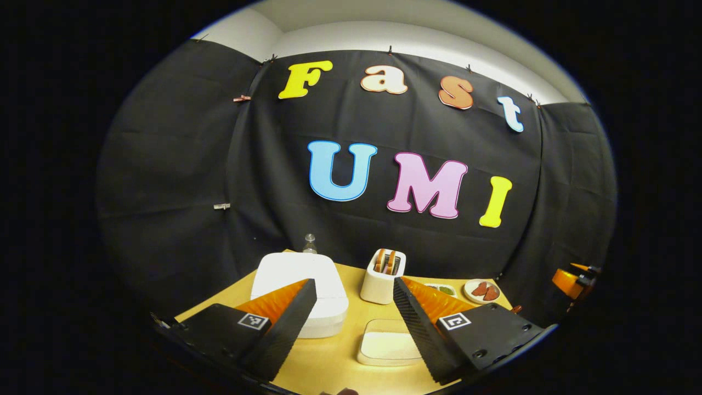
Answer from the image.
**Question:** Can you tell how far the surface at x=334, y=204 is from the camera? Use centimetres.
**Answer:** ~82.8 cm

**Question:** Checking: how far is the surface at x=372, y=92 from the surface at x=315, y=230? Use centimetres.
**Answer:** ~83.6 cm

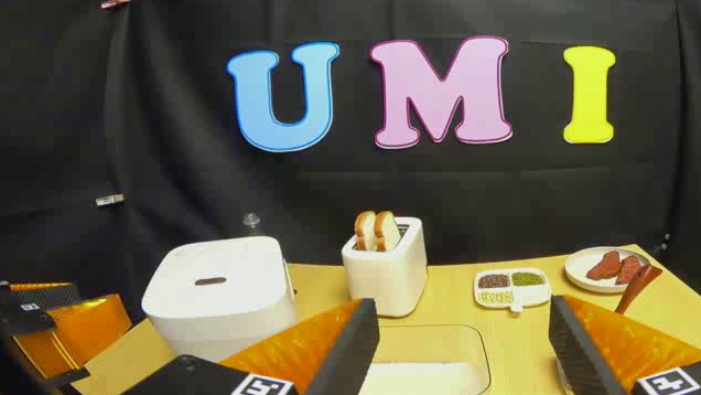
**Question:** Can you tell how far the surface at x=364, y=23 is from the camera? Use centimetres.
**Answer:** ~81.8 cm

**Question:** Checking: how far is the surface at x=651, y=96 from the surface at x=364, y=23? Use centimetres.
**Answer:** ~90.0 cm

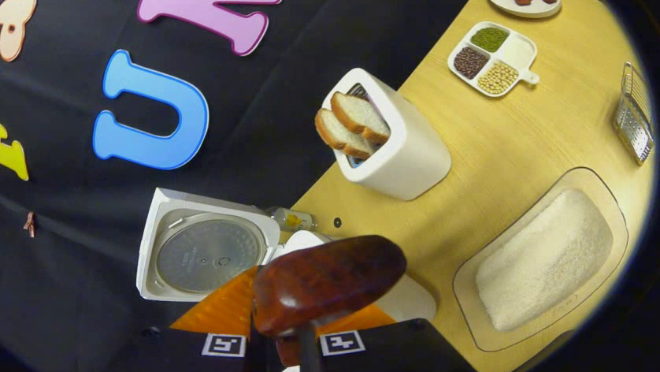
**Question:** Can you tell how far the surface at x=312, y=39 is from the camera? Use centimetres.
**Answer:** ~47.0 cm

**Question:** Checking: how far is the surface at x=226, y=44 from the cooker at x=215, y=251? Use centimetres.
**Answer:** ~46.6 cm

